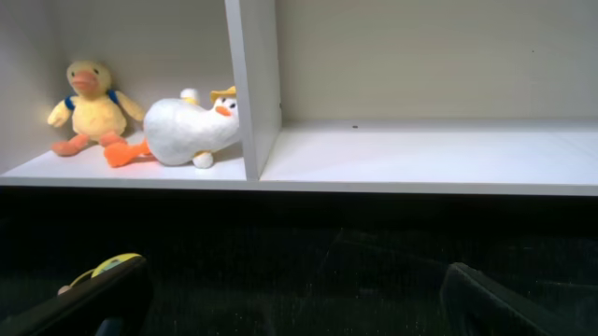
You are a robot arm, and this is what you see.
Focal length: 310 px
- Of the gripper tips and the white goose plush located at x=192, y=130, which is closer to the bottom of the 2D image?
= the gripper tips
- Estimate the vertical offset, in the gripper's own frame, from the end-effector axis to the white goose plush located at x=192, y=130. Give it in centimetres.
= down by 4.3
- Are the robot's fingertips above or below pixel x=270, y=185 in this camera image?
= below
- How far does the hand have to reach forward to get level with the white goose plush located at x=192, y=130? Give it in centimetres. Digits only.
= 23.4
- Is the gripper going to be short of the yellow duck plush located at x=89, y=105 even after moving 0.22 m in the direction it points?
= yes
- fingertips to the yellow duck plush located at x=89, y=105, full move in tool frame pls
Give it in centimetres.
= left by 27.7, then down by 3.9, then forward by 31.0
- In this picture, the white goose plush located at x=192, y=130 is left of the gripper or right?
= left
